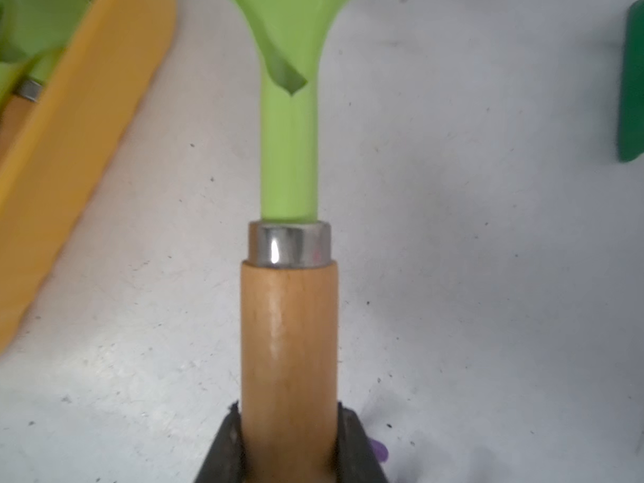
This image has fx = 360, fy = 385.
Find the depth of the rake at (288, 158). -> roughly 73 millimetres
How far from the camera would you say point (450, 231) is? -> roughly 178 millimetres
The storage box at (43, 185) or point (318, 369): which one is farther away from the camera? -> the storage box at (43, 185)
